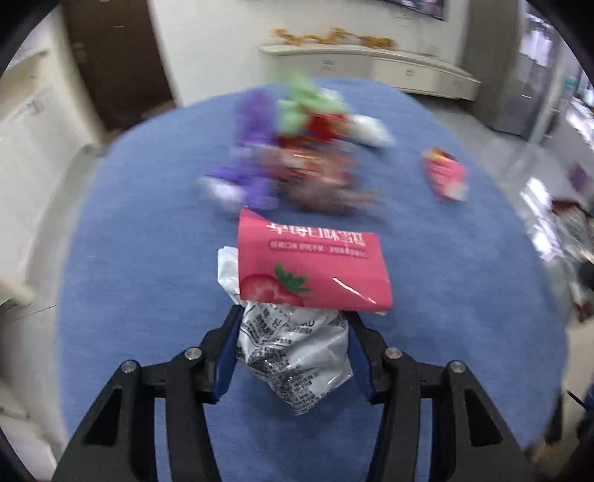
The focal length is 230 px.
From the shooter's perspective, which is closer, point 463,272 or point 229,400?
point 229,400

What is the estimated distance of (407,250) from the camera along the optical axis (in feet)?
0.57

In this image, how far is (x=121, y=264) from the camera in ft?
0.60

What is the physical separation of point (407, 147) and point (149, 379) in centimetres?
32.5

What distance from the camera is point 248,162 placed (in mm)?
181

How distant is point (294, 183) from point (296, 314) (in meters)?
0.12

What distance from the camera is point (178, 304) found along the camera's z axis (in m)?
0.16

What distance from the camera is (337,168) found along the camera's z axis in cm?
18.8

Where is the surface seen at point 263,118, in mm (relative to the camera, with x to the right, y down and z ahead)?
(-28, -120, 184)

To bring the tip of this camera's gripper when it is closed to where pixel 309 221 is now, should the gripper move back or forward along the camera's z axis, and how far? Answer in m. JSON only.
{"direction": "forward", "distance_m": 0.062}

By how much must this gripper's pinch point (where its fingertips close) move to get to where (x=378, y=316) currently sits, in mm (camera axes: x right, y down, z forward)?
(60, 13, 19)

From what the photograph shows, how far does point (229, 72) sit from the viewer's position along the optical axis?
1.09 meters

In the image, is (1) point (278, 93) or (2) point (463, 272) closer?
(2) point (463, 272)

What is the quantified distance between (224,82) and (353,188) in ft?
4.85

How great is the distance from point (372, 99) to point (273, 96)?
173mm

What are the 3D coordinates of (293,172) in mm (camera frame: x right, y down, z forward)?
(-1, -63, 180)

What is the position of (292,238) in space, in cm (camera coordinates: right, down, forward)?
(-0.1, -0.5, 9.9)

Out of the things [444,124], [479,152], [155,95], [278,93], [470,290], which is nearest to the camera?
[470,290]

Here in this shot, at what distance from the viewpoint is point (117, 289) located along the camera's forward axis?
170mm

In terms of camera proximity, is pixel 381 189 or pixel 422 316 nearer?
pixel 422 316

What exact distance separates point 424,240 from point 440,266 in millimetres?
28

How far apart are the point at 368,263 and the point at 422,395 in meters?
0.06

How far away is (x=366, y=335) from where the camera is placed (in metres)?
0.09

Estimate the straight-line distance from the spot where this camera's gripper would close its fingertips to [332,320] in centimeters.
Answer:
3.3

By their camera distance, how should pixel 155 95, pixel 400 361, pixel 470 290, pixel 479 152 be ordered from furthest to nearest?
pixel 155 95, pixel 479 152, pixel 470 290, pixel 400 361

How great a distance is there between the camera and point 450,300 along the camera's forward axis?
149 mm

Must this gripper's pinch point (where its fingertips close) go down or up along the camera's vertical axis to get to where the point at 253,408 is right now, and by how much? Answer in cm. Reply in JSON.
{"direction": "down", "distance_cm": 7.1}
